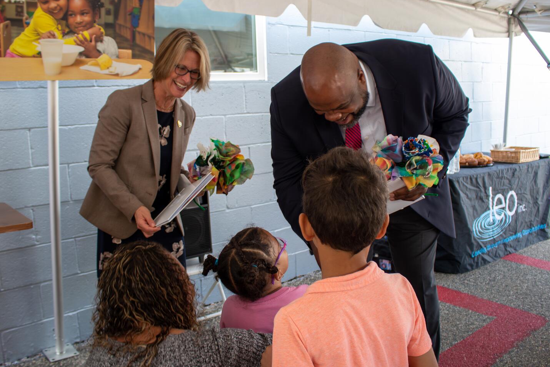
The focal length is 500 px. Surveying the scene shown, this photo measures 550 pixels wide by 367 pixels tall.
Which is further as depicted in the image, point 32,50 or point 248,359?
point 32,50

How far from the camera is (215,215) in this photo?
3.25 m

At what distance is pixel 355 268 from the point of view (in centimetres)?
109

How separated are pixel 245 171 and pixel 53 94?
0.99 metres

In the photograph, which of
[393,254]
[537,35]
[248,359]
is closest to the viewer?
[248,359]

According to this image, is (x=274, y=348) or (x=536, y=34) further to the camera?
(x=536, y=34)

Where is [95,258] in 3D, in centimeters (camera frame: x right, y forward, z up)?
(-100, 282, -41)

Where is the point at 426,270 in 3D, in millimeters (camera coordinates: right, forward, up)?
(564, 1851, -325)

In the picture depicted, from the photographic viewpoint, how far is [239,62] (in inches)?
130

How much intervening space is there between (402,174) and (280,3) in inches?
55.3

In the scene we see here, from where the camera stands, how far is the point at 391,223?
1.87 meters

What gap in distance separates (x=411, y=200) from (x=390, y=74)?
471mm

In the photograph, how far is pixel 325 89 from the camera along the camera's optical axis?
4.72 feet

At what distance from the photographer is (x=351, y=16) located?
9.57 feet

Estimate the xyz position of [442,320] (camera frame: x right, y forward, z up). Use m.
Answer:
(0.98, 2.91, -0.80)

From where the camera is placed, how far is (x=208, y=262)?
1.73 m

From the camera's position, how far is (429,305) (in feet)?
6.07

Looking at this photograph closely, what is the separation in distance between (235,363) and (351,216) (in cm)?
49

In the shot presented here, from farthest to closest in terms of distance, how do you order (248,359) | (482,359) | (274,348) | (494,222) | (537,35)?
(537,35), (494,222), (482,359), (248,359), (274,348)

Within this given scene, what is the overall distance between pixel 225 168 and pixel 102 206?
58cm

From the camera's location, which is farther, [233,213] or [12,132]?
[233,213]

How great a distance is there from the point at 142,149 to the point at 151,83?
0.29m

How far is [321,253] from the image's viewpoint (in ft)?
3.63
